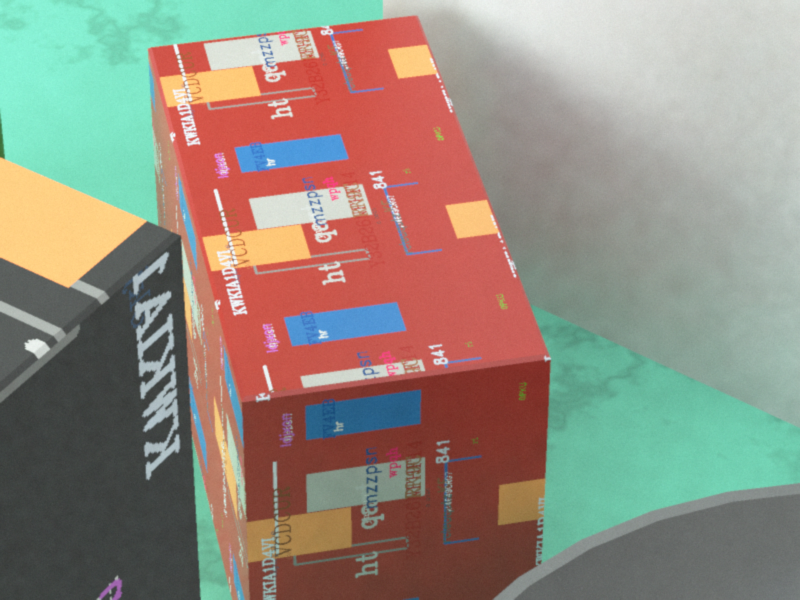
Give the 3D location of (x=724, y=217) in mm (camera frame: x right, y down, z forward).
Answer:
(73, -19, 697)

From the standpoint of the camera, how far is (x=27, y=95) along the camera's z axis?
0.818 m

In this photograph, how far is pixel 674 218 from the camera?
707 mm

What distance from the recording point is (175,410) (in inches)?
18.72

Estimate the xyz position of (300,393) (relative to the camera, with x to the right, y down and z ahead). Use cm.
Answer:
(-1.9, 1.8, 60.5)

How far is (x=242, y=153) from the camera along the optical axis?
66.3 cm

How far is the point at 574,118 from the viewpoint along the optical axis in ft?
2.326

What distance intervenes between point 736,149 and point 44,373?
27.8 cm

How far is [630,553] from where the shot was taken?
603 millimetres

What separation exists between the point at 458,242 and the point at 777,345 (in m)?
0.103

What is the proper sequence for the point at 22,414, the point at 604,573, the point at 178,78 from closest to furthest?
the point at 22,414, the point at 604,573, the point at 178,78

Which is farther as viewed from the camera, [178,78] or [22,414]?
[178,78]

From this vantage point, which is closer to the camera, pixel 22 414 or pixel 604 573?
pixel 22 414

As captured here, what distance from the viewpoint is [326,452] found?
61.6cm

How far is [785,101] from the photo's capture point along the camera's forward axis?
66.7 cm

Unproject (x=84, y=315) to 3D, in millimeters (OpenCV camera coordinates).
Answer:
(-45, 2, 443)

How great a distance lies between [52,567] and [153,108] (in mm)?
253

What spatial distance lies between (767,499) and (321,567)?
3.69 inches

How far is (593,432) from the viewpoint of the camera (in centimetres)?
71.7

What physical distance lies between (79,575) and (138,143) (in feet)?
1.127

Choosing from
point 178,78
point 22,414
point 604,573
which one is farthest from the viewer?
point 178,78

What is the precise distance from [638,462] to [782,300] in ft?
0.163

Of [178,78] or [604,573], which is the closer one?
[604,573]
